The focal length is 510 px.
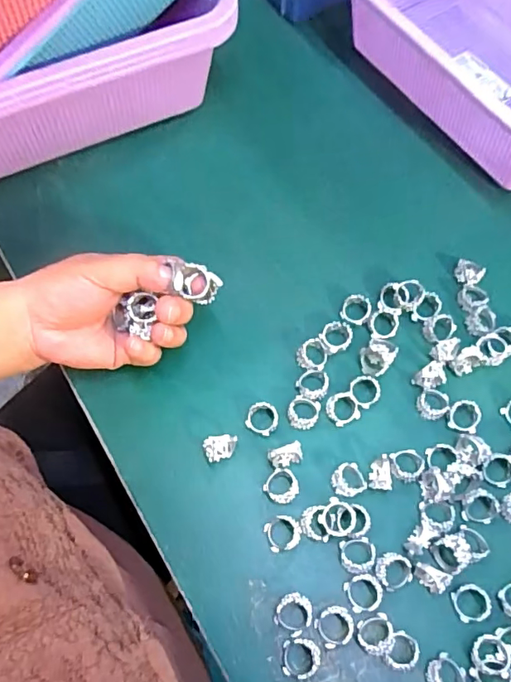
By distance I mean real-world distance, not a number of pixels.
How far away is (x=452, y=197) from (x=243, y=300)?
0.20 meters

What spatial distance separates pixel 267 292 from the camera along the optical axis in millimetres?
409

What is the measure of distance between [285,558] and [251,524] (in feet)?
0.10

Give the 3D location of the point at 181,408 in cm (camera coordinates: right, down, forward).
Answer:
(-5.1, 5.0, 35.6)

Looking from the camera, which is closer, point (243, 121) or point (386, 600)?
point (386, 600)

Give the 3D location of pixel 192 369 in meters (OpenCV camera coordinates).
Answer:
(-0.045, 0.023, 0.372)

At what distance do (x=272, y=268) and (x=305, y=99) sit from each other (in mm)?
176

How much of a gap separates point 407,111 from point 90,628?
1.561 ft

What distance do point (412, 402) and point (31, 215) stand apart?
33.0 cm

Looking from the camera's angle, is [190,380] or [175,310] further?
[190,380]

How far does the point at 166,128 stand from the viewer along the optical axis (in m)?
0.48

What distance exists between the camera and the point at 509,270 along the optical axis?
419 mm

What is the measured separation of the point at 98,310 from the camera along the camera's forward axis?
0.33m

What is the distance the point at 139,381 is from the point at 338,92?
1.057 feet

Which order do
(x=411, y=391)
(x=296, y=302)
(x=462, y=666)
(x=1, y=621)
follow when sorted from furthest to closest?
(x=296, y=302) → (x=411, y=391) → (x=462, y=666) → (x=1, y=621)

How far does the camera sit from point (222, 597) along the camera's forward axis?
29.6cm

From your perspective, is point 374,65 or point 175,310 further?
point 374,65

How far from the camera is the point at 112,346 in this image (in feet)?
1.16

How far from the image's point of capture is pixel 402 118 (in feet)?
1.60

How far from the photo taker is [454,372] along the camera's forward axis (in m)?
0.37

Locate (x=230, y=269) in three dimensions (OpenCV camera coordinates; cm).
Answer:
(-1.9, -5.2, 41.7)

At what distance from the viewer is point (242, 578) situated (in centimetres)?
30.1

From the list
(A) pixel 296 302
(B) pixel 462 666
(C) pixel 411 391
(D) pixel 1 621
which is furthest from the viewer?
(A) pixel 296 302
